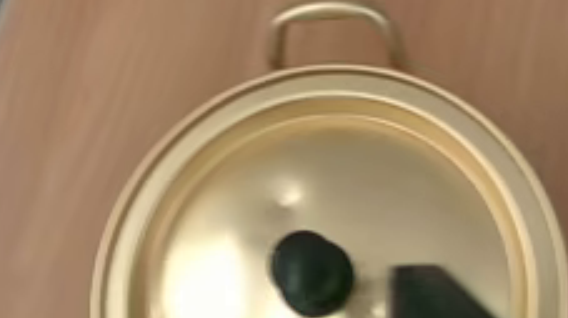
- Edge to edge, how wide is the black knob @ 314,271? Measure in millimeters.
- The black knob @ 314,271 measures 28 millimeters across.
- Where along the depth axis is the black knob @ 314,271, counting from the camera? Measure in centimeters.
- Measured from the camera, the black knob @ 314,271 is 32.3 centimeters away.
